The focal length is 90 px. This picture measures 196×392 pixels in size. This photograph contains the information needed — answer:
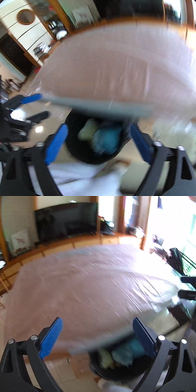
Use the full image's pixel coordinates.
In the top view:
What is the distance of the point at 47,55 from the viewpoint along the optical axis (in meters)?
1.544

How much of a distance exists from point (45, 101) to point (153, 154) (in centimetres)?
28.1

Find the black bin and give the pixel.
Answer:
(79, 144)

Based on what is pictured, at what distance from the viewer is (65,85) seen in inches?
10.46

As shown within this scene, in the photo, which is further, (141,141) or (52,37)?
(52,37)

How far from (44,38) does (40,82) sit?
215.7 cm

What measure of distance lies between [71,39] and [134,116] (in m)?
0.587

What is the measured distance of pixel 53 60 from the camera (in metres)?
0.406

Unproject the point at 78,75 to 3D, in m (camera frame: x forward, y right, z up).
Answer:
(0.267, -0.059, 0.068)

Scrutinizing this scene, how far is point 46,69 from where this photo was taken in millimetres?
384

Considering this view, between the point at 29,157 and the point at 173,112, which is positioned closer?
the point at 29,157

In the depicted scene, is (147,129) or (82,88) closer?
(82,88)

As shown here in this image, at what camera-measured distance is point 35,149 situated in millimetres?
59

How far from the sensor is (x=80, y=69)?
0.276 m

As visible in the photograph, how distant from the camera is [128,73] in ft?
0.684

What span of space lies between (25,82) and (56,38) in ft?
6.367

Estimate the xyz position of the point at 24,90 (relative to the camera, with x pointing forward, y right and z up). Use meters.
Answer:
(2.318, -2.404, 0.277)

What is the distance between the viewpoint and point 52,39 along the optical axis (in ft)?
6.070
